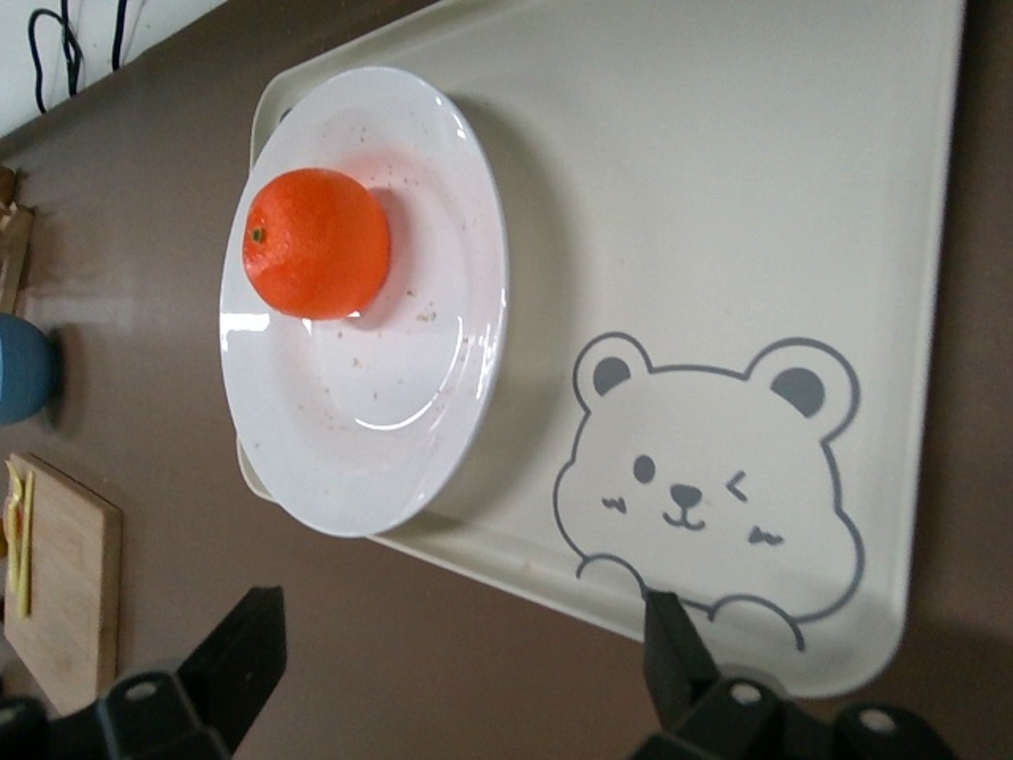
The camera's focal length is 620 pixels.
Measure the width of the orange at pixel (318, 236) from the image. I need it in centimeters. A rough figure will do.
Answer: About 7 centimeters.
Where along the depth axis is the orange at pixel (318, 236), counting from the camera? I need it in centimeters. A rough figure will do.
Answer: About 27 centimeters.
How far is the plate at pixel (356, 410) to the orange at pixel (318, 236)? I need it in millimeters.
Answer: About 105 millimeters.
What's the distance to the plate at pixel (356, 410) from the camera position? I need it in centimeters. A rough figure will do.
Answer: About 34 centimeters.
